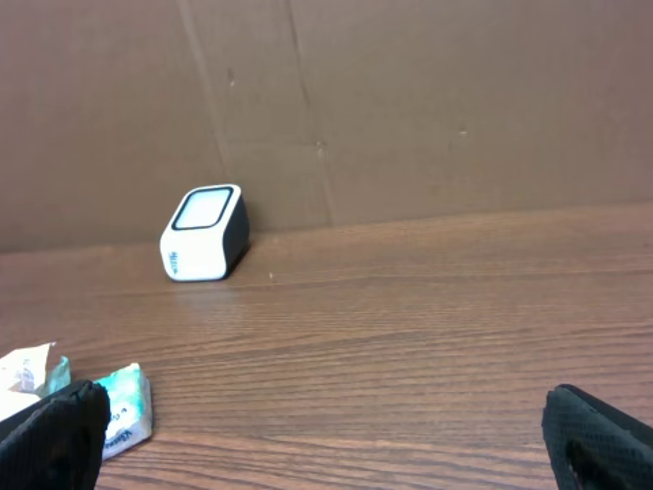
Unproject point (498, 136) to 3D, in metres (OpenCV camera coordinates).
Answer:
(0.217, -0.136, 0.550)

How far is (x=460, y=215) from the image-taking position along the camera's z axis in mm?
608

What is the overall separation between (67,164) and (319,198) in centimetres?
42.8

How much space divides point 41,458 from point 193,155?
2.073 ft

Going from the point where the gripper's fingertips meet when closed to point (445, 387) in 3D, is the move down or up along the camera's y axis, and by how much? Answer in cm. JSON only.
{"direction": "down", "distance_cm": 7.4}

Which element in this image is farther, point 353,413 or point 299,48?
point 299,48

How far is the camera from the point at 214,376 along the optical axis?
0.398 metres

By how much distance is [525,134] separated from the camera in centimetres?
54.1

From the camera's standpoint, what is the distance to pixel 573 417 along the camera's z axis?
0.084 m

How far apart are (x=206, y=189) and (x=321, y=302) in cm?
26.0

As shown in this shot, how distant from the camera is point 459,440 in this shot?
0.291 m

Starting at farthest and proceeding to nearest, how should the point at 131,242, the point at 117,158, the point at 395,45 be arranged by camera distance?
the point at 131,242
the point at 117,158
the point at 395,45

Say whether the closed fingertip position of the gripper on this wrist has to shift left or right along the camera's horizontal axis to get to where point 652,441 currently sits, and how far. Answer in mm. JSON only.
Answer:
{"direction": "right", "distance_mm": 49}

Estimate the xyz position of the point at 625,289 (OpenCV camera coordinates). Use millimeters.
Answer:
(275, 41, 399)

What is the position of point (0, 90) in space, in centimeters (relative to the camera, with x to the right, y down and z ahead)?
(-51.0, -24.2, 69.4)

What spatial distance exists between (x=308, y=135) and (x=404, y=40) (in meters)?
0.173

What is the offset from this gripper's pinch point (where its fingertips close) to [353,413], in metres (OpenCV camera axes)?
(0.018, 0.091, 0.236)

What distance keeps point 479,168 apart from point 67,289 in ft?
1.947

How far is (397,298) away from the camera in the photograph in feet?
1.489

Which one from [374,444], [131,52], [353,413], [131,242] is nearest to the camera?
[374,444]

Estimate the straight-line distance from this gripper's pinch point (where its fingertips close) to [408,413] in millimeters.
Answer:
249

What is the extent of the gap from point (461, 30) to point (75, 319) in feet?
1.894

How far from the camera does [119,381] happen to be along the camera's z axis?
36.8 centimetres

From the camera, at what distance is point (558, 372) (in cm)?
32.7

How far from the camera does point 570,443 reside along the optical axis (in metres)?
0.085

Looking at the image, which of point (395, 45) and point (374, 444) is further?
point (395, 45)

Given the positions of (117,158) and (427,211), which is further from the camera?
(117,158)
